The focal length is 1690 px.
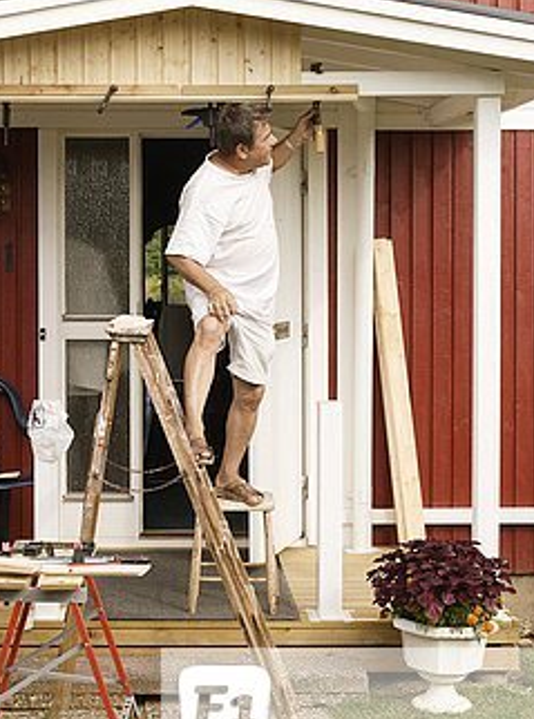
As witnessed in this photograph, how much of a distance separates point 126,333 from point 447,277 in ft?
10.2

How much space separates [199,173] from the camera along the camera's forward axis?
289 inches

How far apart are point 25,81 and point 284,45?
1167mm

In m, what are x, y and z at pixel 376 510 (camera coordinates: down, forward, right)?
(0.83, 9.45, 0.60)

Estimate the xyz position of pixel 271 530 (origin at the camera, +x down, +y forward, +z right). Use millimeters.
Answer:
(789, 7893, 19)

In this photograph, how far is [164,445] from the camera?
9323 mm

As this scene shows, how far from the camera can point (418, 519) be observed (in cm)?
862

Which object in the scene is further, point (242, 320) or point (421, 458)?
point (421, 458)

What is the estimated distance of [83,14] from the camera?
716cm

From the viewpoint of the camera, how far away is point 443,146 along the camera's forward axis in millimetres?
9410

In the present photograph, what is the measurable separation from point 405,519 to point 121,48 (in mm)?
2829

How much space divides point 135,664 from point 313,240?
2.54 meters

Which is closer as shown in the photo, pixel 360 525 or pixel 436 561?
pixel 436 561

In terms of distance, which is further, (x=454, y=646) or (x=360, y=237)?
(x=360, y=237)

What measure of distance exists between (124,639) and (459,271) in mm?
3146

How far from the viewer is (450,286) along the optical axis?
9464mm

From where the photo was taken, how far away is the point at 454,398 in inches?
374

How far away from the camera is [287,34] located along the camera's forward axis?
24.6 ft

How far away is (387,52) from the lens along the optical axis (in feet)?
25.4

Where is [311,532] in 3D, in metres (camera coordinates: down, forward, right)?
(0.91, 8.96, 0.23)

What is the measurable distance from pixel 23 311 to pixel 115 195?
0.82m
